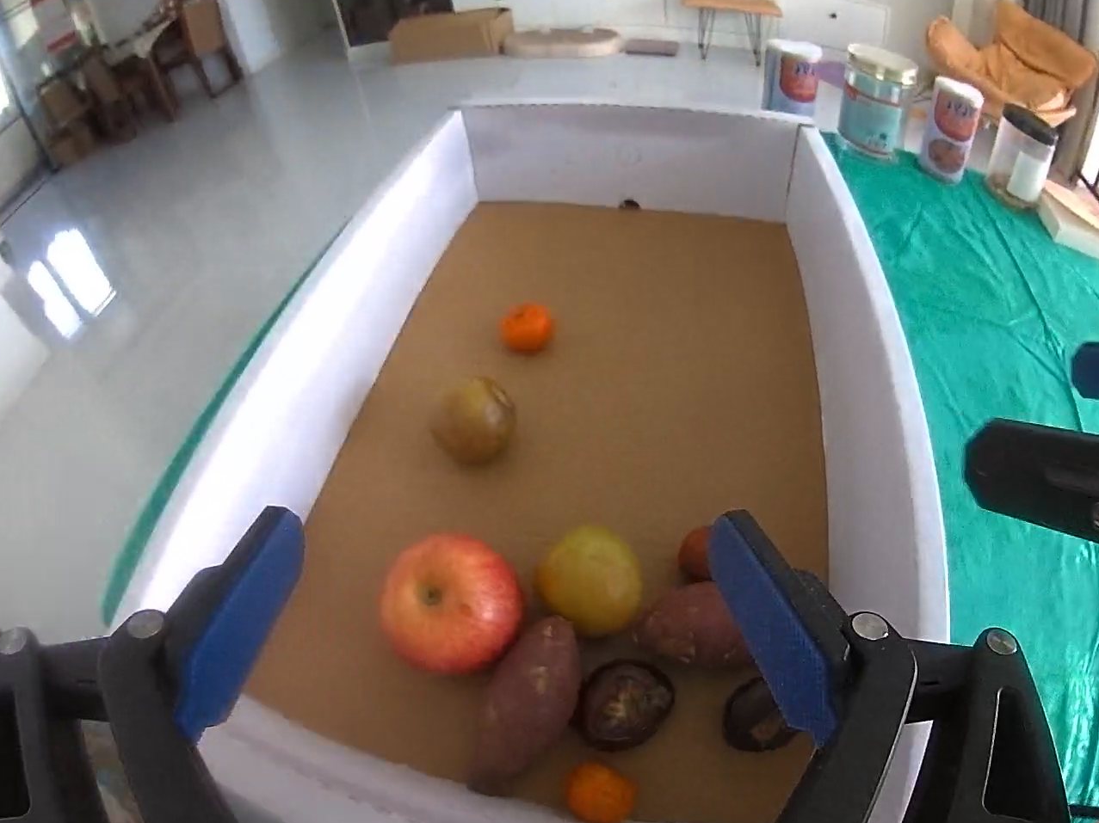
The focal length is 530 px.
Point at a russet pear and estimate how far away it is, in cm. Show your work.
Location: (474, 419)
Opposite edges: (444, 452), (506, 390)
Size in the image = √((506 - 444)² + (452 - 390)²) = 88 px
Real size ≈ 4.7 cm
Distance = focal length · real size / size in the image = 530 · 4.7 / 88 = 28.3 cm
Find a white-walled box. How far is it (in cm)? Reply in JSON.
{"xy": [889, 347], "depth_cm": 19.5}
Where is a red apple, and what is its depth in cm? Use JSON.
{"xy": [448, 603], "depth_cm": 20.0}
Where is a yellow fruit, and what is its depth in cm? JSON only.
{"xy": [590, 577], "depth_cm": 20.9}
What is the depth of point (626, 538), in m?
0.258
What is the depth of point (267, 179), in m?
2.008
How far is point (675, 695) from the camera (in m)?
0.190
